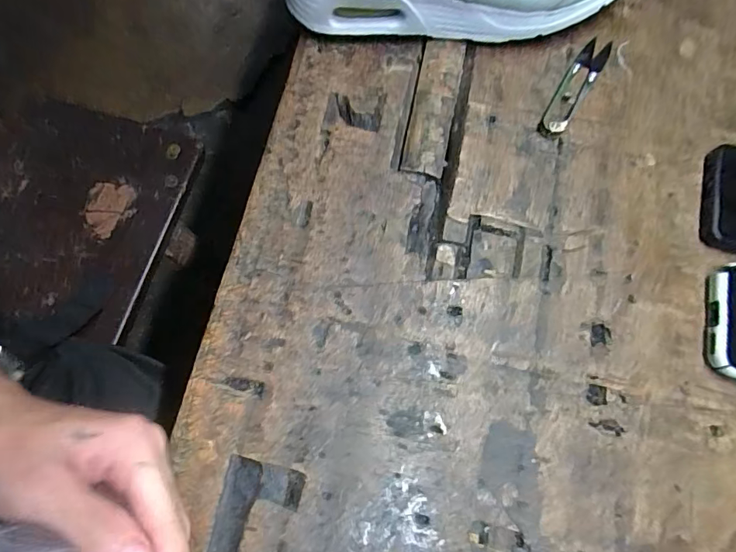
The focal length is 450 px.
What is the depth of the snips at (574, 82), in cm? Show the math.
Edges: (609, 41), (549, 138)
Physical size ≈ 8.6 cm
Apparent size = sqrt((609 - 549)^2 + (138 - 41)^2) = 114 px
Distance = focal length * physical size / apparent size = 450 * 8.6 / 114 = 33.9 cm
